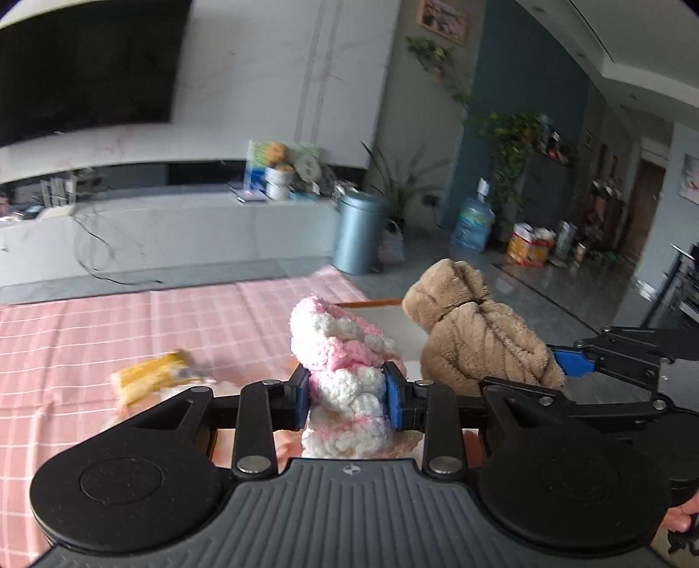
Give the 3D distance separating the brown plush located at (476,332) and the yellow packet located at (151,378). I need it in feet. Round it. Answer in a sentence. It's about 1 ft.
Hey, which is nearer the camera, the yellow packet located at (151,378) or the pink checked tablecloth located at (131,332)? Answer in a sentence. It looks like the yellow packet is nearer.
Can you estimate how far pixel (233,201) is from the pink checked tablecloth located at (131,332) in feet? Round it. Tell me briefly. roughly 4 ft
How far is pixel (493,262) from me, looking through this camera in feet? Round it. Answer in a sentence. It's 8 ft away.
